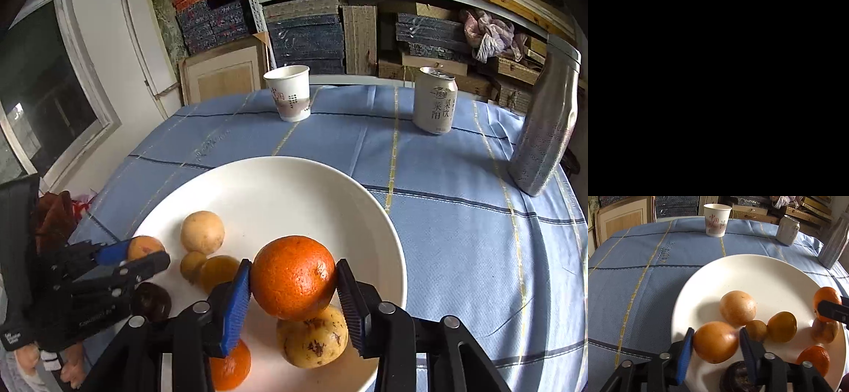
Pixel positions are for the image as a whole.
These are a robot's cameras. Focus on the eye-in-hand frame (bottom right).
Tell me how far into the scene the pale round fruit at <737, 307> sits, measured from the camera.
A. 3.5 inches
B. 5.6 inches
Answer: B
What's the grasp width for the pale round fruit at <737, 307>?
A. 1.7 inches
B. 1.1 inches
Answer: A
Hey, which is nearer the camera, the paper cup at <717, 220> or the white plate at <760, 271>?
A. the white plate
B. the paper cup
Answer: A
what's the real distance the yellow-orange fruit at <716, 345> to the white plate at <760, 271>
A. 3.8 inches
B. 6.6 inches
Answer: B
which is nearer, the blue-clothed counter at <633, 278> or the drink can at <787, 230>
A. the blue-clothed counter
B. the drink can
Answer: A
